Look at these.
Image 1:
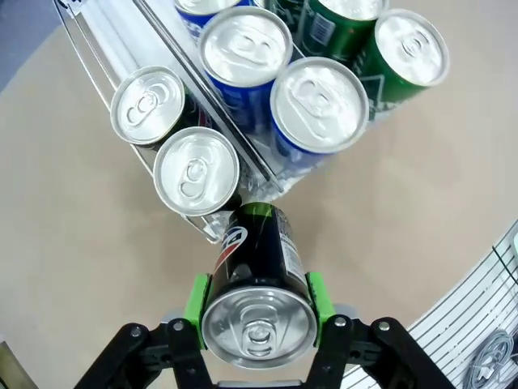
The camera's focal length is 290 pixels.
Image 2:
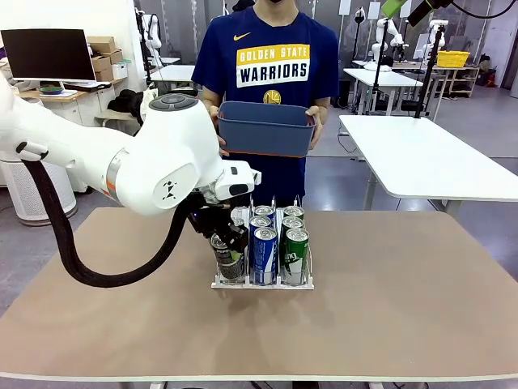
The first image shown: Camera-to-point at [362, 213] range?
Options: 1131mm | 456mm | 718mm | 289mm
289mm
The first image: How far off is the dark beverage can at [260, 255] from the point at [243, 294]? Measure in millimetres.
26mm
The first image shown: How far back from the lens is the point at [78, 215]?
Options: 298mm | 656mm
298mm
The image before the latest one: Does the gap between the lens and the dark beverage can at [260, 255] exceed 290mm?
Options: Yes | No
No
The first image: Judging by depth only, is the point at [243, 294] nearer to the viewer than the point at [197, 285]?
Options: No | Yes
Yes
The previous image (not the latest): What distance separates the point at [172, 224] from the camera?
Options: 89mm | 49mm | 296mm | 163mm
296mm
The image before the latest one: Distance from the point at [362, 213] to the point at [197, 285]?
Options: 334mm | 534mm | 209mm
209mm
